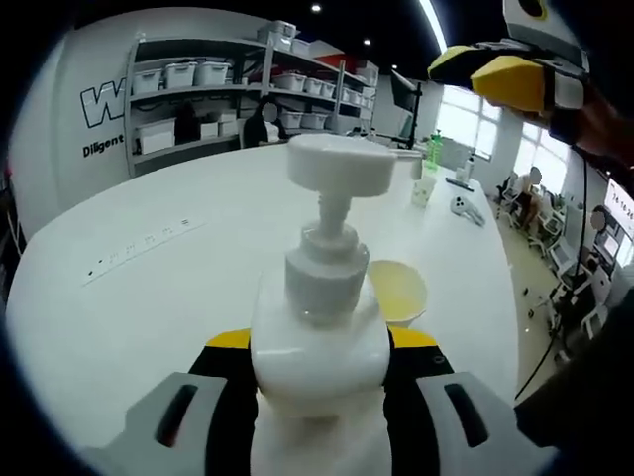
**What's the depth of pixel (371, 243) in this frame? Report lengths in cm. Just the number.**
37.2

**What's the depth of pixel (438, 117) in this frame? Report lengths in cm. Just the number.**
383.2

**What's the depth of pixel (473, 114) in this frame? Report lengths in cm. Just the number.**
328.3

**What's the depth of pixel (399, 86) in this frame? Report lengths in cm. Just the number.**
143.5

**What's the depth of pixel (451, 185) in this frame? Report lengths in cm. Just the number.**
88.8

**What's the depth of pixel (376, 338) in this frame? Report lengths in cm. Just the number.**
8.3

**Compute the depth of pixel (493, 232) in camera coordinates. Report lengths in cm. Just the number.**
49.9

